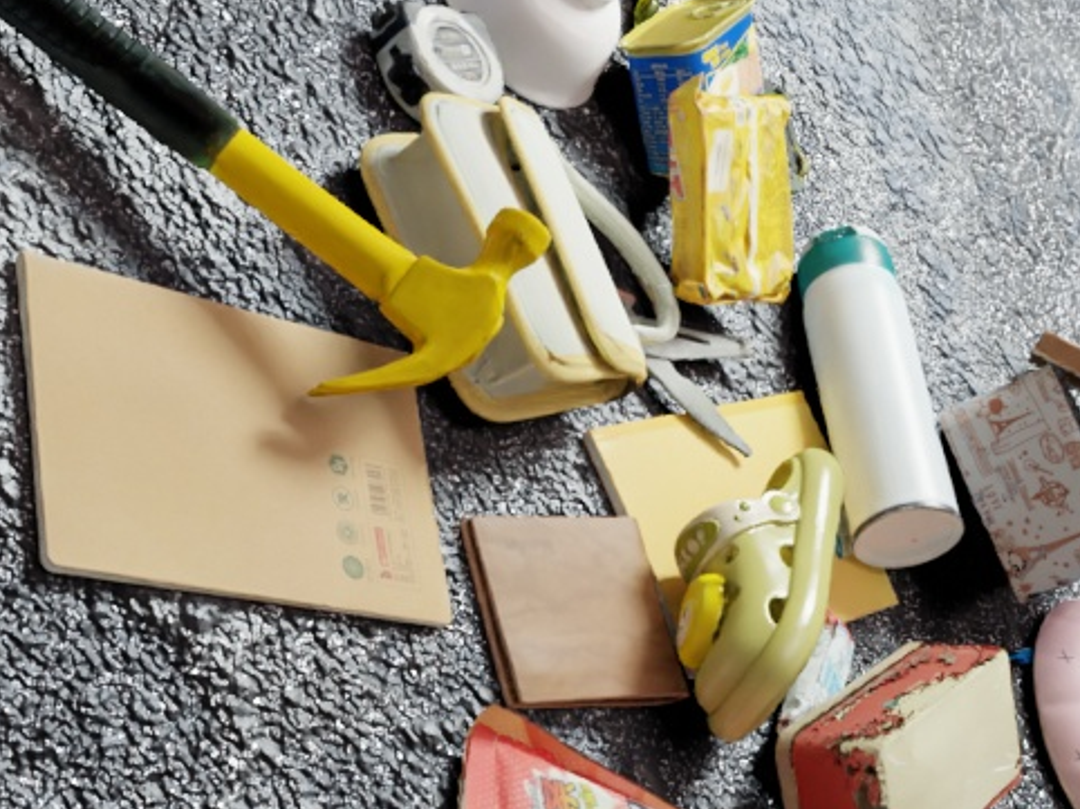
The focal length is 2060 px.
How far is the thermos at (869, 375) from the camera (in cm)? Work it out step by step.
Edges: (825, 230), (914, 566)
Actual span across the line of sight ≈ 21.3 cm
Apparent span = √((914 - 825)² + (566 - 230)²) = 348 px
Depth = focal length · actual span / apparent span = 2060 · 21.3 / 348 = 126.1 cm
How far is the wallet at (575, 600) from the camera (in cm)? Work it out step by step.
Edges: (465, 520), (686, 697)
Actual span across the line of sight ≈ 14.1 cm
Apparent span = √((686 - 465)² + (697 - 520)²) = 283 px
Depth = focal length · actual span / apparent span = 2060 · 14.1 / 283 = 102.6 cm
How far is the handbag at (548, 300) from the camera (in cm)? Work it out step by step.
Edges: (430, 93), (565, 412)
Actual span across the line of sight ≈ 18.0 cm
Apparent span = √((565 - 430)² + (412 - 93)²) = 346 px
Depth = focal length · actual span / apparent span = 2060 · 18.0 / 346 = 107.2 cm
